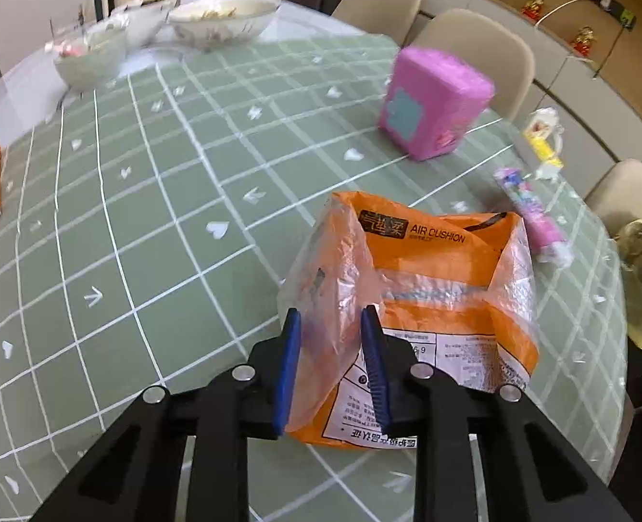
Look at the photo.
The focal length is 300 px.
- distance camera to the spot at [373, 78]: 342 millimetres
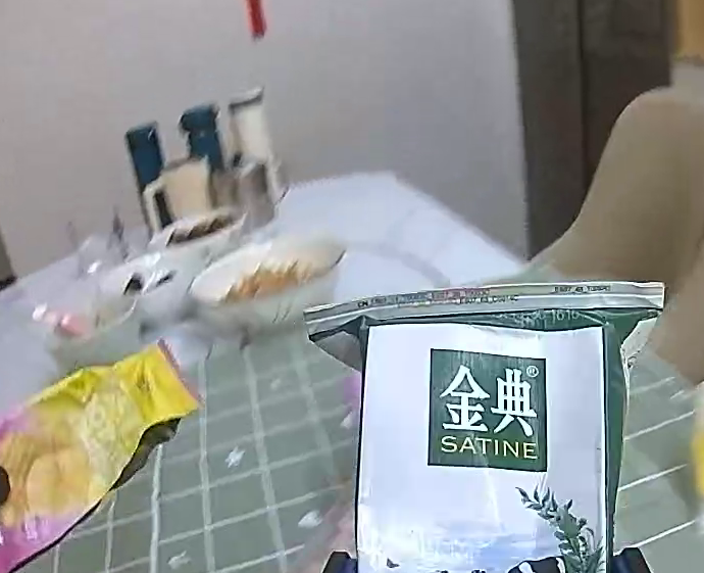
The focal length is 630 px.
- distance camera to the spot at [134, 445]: 245 millimetres
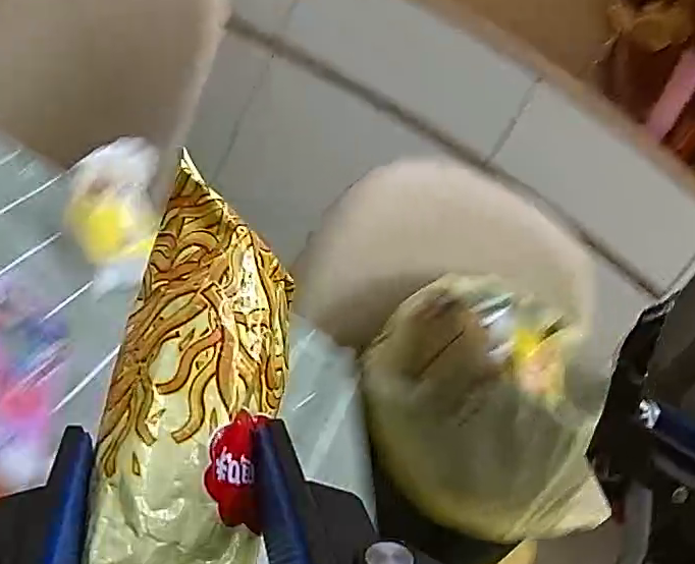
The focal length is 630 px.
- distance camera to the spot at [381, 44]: 1001 millimetres
